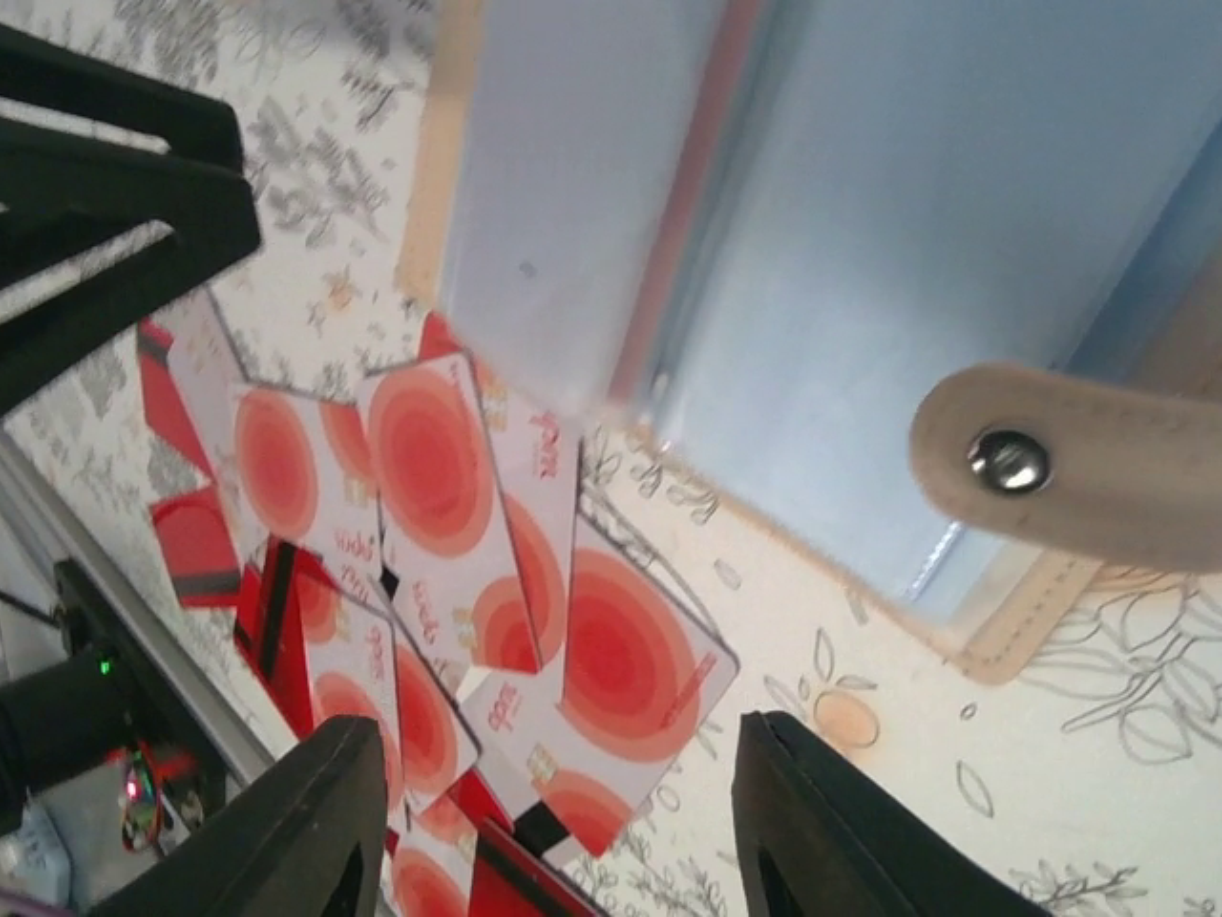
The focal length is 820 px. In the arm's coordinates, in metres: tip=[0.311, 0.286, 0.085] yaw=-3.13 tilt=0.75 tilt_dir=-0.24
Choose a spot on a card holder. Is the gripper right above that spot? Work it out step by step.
Card holder: at (1070, 428)
Where the gripper would land: (839, 578)
Offset right in the picture ≈ 0.035 m
Offset up in the picture ≈ 0.036 m
Picture right, in the arm's axes = (cos(yaw), sin(yaw)) = (cos(-3.13), sin(-3.13)) = (-1.000, -0.012)
Picture up, in the arm's axes = (-sin(yaw), cos(yaw)) = (0.012, -1.000)
Move = offset right × picture right + offset up × picture up = 0.035 × (-1.000, -0.012) + 0.036 × (0.012, -1.000) = (-0.035, -0.036) m
Goal = tip + move = (0.311, 0.286) + (-0.035, -0.036) = (0.276, 0.250) m
Length of the move = √((-0.035)² + (-0.036)²) = 0.050 m
Lined up (within 0.02 m)? 0.050 ≥ 0.02, so no
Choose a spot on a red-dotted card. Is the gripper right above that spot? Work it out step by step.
Red-dotted card: at (451, 558)
Where the gripper would land: (839, 578)
Offset right in the picture ≈ -0.112 m
Offset up in the picture ≈ -0.027 m (measured in the arm's xy plane; from this camera angle, the point appears above the landing spot)
Picture right, in the arm's axes = (cos(yaw), sin(yaw)) = (cos(-3.13), sin(-3.13)) = (-1.000, -0.012)
Picture up, in the arm's axes = (-sin(yaw), cos(yaw)) = (0.012, -1.000)
Move = offset right × picture right + offset up × picture up = -0.112 × (-1.000, -0.012) + (-0.027) × (0.012, -1.000) = (0.112, 0.028) m
Goal = tip + move = (0.311, 0.286) + (0.112, 0.028) = (0.423, 0.314) m
Length of the move = √(0.112² + 0.028²) = 0.115 m
Lined up (within 0.02 m)? 0.115 ≥ 0.02, so no
